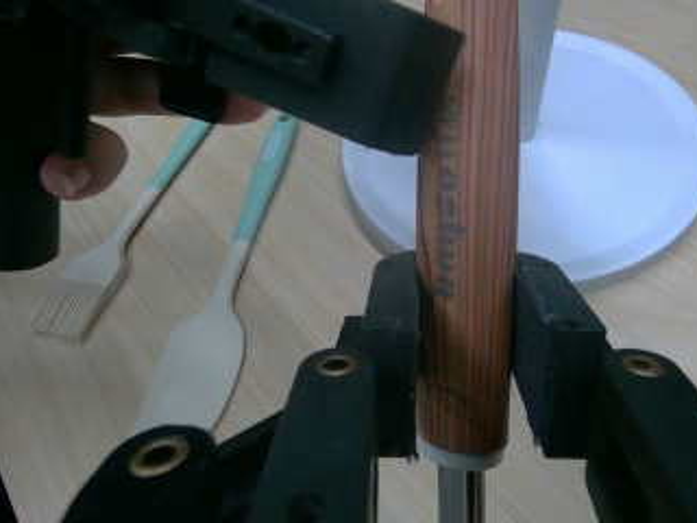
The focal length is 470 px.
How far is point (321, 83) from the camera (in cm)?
7.8
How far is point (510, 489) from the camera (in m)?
0.185
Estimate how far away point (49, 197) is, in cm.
14.5
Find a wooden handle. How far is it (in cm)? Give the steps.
Pixel: (469, 155)
Opposite edges: (419, 225), (515, 228)
Span in the image = √((515 - 419)² + (228 - 225)²) = 96 px
Physical span ≈ 1.7 cm
Distance from the camera = focal length × physical span / span in the image = 470 × 1.7 / 96 = 8.3 cm
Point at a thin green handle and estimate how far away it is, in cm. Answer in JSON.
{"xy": [277, 147], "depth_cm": 29.0}
